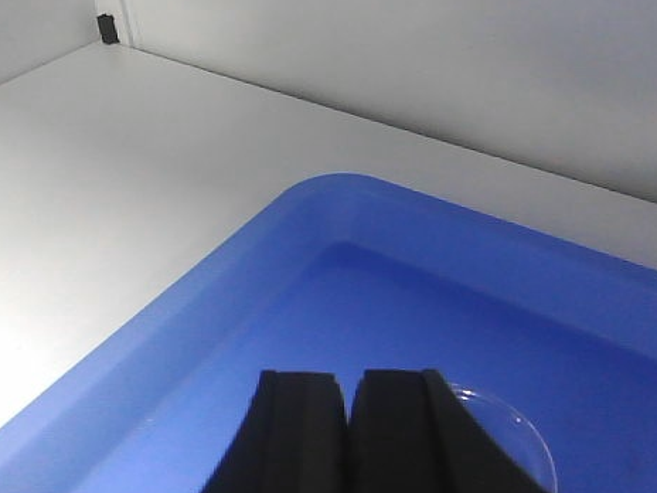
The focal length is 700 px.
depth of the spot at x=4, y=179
The spot at x=4, y=179 sits about 44.2 cm away.

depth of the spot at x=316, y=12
The spot at x=316, y=12 sits about 46.7 cm away.

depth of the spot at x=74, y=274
The spot at x=74, y=274 sits about 37.0 cm away.

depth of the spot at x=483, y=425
The spot at x=483, y=425 sits about 28.6 cm away.

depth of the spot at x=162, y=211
The spot at x=162, y=211 sits about 40.9 cm away.

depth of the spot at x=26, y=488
The spot at x=26, y=488 sits about 25.2 cm away.

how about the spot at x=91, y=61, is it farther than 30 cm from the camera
Yes.

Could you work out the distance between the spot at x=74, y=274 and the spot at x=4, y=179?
11.4 cm

